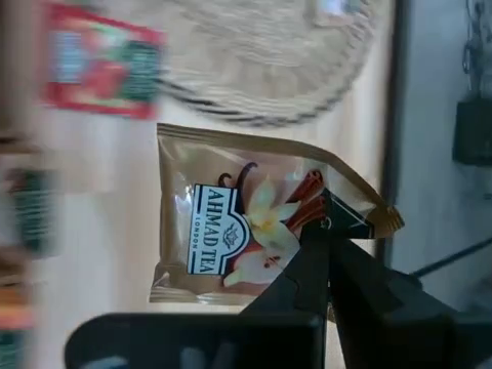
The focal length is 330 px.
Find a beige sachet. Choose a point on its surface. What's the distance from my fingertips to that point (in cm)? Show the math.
Where the fingertips would meet: at (327, 242), depth ≈ 10.9 cm
Beige sachet: at (243, 236), depth ≈ 11.1 cm
Forward = object depth − fingertip depth = 11.1 − 10.9 = 0.2 cm
Right of the fingertips ≈ -2.8 cm
Down from the fingertips ≈ -0.2 cm
Total distance = √(forward² + right² + down²) = √(0.2² + (-2.8)² + (-0.2)²) = 2.8 cm
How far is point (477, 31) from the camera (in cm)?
281.1
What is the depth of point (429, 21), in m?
2.274
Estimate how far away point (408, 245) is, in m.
2.396
